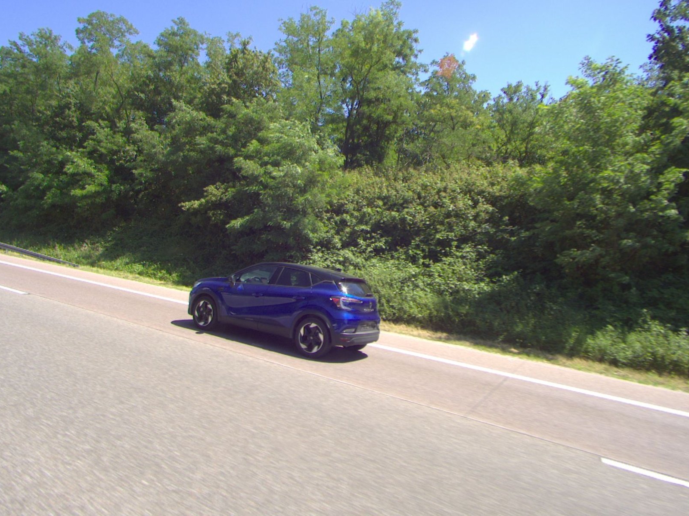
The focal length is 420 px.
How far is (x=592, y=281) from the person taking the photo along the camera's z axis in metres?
15.6

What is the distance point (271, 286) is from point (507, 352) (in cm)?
734

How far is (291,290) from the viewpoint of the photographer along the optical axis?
7856 millimetres

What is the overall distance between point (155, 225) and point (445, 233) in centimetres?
2004

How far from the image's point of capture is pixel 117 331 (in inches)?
287

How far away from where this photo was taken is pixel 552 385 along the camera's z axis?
8295 mm

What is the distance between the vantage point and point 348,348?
22.7 ft

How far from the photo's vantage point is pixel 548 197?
47.8ft

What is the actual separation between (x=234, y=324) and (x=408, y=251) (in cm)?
1243

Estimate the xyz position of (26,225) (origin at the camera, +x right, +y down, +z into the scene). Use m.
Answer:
(-26.08, -2.58, 33.71)

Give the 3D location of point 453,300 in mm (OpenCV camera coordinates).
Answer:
(3931, 1513, 15635)

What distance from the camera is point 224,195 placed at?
2222 cm

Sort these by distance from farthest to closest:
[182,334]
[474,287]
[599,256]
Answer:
[474,287], [599,256], [182,334]

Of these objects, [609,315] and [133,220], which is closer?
[609,315]

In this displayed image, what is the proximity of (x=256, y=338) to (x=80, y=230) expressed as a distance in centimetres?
2871

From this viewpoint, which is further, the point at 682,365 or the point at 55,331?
the point at 682,365

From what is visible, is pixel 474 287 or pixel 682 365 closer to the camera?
pixel 682 365

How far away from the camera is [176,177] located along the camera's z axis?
29.4 meters

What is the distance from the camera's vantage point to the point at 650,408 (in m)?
7.26

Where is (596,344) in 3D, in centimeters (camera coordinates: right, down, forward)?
(727, 242, 1262)

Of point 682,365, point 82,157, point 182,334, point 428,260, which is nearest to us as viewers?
point 182,334

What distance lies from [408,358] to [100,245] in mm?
25461

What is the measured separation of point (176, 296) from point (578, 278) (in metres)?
14.6
